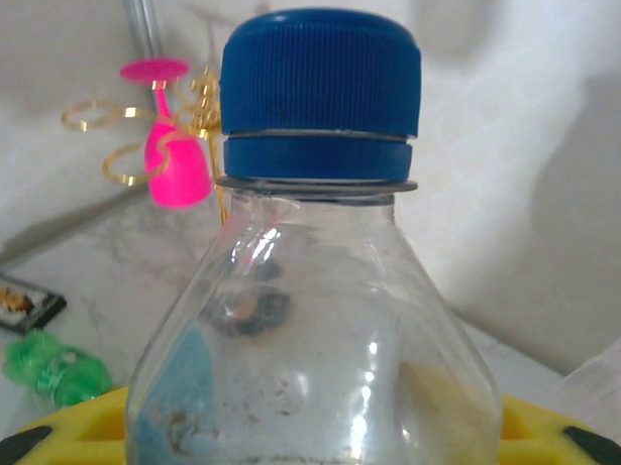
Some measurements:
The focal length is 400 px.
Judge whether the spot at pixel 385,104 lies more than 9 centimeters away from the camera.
Nope
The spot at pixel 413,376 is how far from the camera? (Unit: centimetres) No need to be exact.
6
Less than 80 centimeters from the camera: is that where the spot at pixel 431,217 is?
Yep
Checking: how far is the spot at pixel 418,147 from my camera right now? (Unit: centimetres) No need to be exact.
48
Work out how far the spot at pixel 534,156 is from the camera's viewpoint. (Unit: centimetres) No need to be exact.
41
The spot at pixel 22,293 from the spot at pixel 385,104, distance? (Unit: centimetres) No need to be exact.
66
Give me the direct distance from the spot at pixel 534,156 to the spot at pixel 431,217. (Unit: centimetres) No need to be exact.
15
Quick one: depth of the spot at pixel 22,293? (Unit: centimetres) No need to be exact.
56
